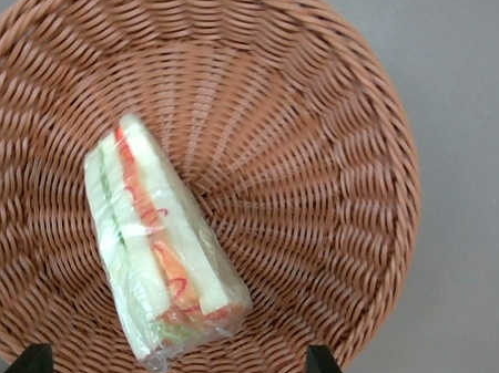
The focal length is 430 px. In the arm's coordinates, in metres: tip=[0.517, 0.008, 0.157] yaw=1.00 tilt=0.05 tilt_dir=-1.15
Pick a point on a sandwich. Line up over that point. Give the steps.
Sandwich: at (160, 254)
Going straight down, the gripper lands at: (188, 319)
Gap right in the image ≈ -0.014 m
Gap up in the image ≈ 0.024 m
Image right, in the arm's axes = (cos(yaw), sin(yaw)) = (cos(1.00), sin(1.00)) = (0.540, 0.841)
Image up, in the arm's axes = (-sin(yaw), cos(yaw)) = (-0.841, 0.540)
Move = gap right × image right + gap up × image up = -0.014 × (0.540, 0.841) + 0.024 × (-0.841, 0.540) = (-0.028, 0.001) m
Target = tip + move = (0.517, 0.008) + (-0.028, 0.001) = (0.489, 0.009) m
Length of the move = √((-0.028)² + 0.001²) = 0.028 m
Lined up to begin with (within 0.02 m)? 0.028 ≥ 0.02, so no
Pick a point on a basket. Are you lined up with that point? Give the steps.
Basket: at (335, 109)
Going straight down, the gripper lands at: (188, 319)
Gap right in the image ≈ 0.086 m
Gap up in the image ≈ 0.092 m
Image right, in the arm's axes = (cos(yaw), sin(yaw)) = (cos(1.00), sin(1.00)) = (0.540, 0.841)
Image up, in the arm's axes = (-sin(yaw), cos(yaw)) = (-0.841, 0.540)
Move = gap right × image right + gap up × image up = 0.086 × (0.540, 0.841) + 0.092 × (-0.841, 0.540) = (-0.031, 0.122) m
Target = tip + move = (0.517, 0.008) + (-0.031, 0.122) = (0.486, 0.130) m
Length of the move = √((-0.031)² + 0.122²) = 0.126 m
Lined up (within 0.02 m)? 0.126 ≥ 0.02, so no
